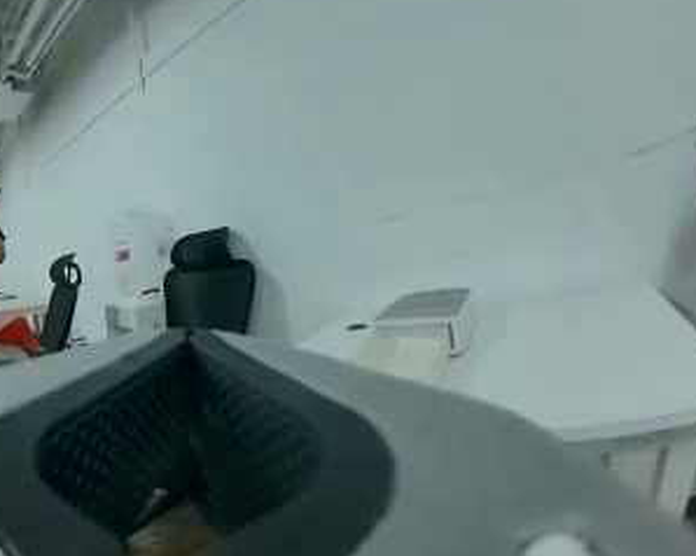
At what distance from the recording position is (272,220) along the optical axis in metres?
1.385

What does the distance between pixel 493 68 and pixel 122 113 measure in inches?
78.59

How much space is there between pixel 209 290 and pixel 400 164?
89.8 cm

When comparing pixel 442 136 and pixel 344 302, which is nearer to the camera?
pixel 442 136

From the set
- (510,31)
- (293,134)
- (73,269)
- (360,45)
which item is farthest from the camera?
(73,269)

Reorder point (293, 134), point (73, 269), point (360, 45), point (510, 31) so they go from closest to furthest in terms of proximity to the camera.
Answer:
1. point (510, 31)
2. point (360, 45)
3. point (293, 134)
4. point (73, 269)

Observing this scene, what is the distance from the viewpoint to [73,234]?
2234 millimetres

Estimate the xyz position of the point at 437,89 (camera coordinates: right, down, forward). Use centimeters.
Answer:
(30.8, -53.8, 103.4)

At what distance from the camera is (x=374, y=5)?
1022 millimetres

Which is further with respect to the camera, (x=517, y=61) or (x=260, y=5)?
(x=260, y=5)

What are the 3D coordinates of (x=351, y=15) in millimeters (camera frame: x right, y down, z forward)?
(84, -887, 1059)

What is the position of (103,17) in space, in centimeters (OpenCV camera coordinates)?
(-165.3, -184.6, 163.8)

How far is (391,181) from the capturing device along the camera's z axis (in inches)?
45.84

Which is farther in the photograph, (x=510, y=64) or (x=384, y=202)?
(x=384, y=202)

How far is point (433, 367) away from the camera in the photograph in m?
0.806

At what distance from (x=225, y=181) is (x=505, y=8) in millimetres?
1225

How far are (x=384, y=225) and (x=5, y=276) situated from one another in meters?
5.017

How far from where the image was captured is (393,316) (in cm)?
91.5

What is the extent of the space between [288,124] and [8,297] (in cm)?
458.4

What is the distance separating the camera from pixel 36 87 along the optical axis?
2.354m

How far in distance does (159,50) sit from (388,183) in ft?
4.822

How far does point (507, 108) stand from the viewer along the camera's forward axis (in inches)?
38.50

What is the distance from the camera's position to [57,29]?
1.372m
